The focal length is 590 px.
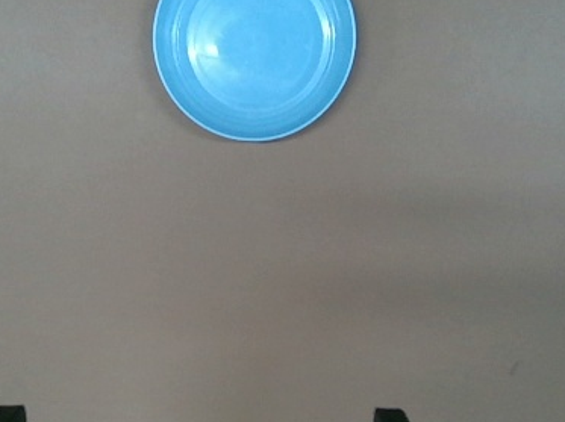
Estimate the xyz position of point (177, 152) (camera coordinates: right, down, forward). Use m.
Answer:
(-0.111, -0.062, 0.615)

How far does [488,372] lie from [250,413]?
0.273m

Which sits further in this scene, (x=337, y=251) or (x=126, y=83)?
(x=337, y=251)

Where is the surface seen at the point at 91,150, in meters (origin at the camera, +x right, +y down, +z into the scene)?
(-0.203, -0.064, 0.609)

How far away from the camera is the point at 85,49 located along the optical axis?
0.592m

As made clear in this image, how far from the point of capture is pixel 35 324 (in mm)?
636

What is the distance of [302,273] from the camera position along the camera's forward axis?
64.5cm

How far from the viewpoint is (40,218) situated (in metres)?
0.617

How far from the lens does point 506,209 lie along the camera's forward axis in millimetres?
649

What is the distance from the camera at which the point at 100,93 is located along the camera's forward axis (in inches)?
23.62

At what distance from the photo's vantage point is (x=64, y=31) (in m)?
0.588

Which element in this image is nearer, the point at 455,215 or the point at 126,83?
the point at 126,83

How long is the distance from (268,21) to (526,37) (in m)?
0.264

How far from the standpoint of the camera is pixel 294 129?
594 millimetres

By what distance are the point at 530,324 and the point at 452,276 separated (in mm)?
107

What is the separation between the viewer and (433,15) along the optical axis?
2.002 feet

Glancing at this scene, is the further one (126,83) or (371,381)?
(371,381)

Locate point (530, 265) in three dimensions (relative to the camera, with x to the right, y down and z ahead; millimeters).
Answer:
(270, 60, 661)

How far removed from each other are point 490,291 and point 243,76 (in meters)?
0.356

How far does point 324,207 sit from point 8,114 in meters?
0.349

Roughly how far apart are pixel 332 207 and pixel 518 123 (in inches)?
8.38
